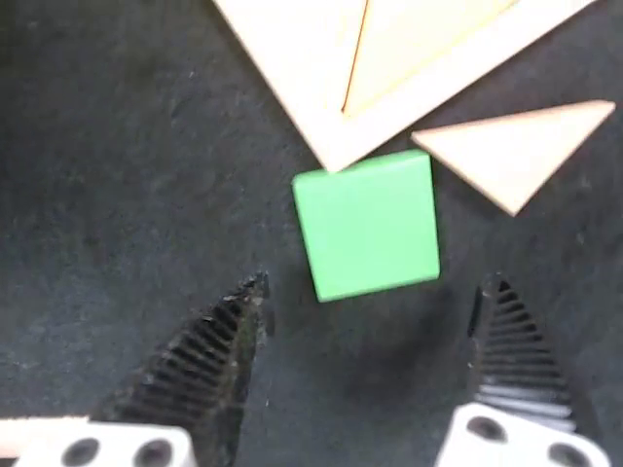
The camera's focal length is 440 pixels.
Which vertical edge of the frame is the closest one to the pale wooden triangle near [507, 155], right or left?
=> Right
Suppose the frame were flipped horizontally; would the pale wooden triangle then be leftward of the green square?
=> Yes
